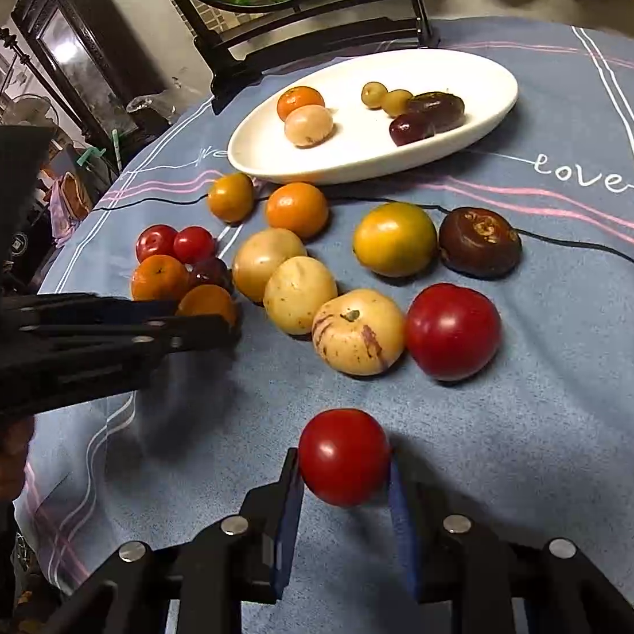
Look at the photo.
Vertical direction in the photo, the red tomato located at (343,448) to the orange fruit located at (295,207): up.
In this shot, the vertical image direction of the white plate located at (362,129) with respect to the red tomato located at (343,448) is up.
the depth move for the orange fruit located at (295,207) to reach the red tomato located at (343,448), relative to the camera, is closer
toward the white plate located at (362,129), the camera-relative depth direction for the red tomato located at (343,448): farther
